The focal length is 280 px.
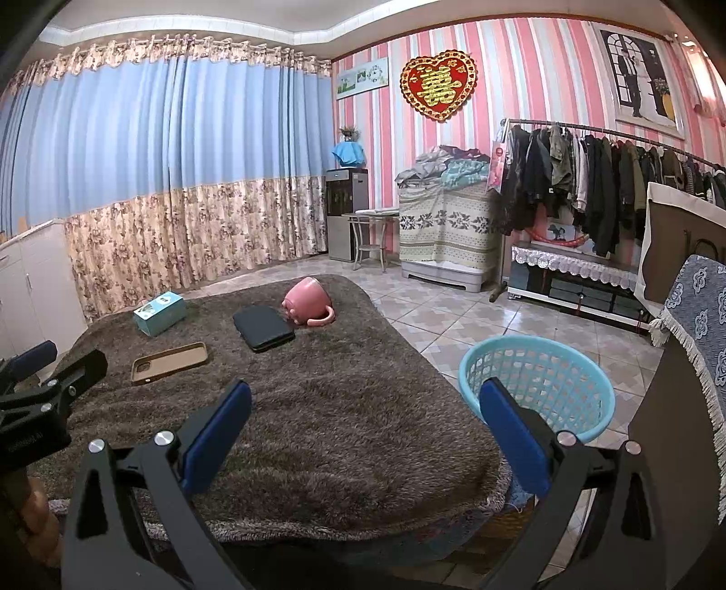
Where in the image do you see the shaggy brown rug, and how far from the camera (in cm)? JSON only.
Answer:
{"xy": [345, 431], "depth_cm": 27.9}

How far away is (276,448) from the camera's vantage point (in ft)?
0.820

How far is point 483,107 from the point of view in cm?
187.4

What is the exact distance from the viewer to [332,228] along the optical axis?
310.1 cm

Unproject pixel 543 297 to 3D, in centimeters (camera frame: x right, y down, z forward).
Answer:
(131.4, -0.7, 174.4)

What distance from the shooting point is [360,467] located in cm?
23.5

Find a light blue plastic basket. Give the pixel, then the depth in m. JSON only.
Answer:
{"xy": [537, 385], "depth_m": 0.432}

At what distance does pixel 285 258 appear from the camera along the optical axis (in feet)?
9.911

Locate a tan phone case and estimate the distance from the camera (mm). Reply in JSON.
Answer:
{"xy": [170, 362], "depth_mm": 383}

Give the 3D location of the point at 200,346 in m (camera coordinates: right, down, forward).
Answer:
(-0.296, 0.088, 0.439)

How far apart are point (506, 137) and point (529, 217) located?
0.623 m

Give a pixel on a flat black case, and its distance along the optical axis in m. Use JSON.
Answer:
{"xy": [263, 327], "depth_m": 0.477}

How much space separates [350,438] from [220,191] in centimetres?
267.7

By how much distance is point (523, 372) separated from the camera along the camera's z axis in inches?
17.50

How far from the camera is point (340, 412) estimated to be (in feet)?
1.002

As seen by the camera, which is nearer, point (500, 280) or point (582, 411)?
point (582, 411)

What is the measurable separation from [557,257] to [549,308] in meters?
0.390

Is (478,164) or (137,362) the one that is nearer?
(137,362)

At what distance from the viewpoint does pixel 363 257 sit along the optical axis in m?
3.055

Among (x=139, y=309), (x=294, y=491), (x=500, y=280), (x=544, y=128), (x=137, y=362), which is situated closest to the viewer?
(x=294, y=491)

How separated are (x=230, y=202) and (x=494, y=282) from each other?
99.83 inches

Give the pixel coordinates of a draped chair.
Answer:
[699,326]

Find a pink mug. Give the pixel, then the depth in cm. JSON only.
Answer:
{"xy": [308, 300], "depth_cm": 50.3}
